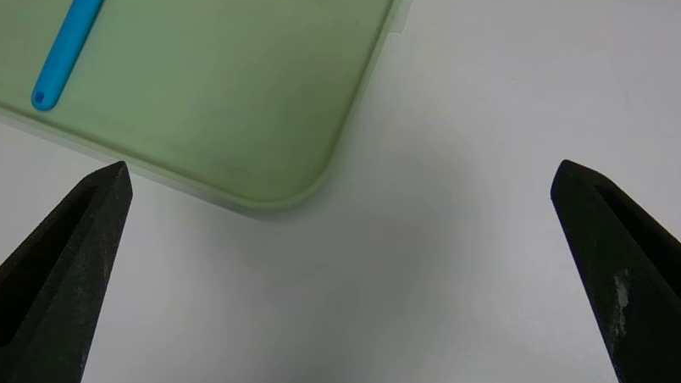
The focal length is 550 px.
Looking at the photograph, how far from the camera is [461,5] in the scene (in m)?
0.280

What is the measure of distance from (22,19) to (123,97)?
0.085 metres

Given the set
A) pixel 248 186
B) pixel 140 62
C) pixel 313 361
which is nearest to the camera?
pixel 313 361

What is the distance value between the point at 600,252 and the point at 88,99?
0.865ft

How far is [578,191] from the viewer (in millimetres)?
112

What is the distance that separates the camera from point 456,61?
0.898 ft

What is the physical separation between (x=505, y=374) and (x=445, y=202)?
3.09 inches

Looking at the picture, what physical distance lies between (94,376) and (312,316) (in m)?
0.110

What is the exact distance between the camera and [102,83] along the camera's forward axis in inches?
11.23

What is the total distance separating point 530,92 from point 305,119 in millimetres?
107

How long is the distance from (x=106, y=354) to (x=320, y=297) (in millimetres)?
107

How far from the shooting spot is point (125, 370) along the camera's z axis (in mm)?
251

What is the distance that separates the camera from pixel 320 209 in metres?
0.262

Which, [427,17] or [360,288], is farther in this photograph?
[427,17]

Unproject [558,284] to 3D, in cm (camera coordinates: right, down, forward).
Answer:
(9.4, 4.0, 24.5)

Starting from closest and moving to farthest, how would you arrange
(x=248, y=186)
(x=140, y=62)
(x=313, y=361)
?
1. (x=313, y=361)
2. (x=248, y=186)
3. (x=140, y=62)

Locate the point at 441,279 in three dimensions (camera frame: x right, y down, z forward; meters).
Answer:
(0.044, 0.039, 0.250)

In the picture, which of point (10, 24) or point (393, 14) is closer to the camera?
point (393, 14)

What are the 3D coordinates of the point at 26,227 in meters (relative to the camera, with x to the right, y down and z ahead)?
(-0.164, 0.019, 0.273)

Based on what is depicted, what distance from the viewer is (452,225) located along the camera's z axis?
255 millimetres

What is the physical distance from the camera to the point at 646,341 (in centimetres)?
8.8

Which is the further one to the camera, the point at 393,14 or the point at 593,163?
the point at 393,14

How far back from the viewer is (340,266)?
0.254 m
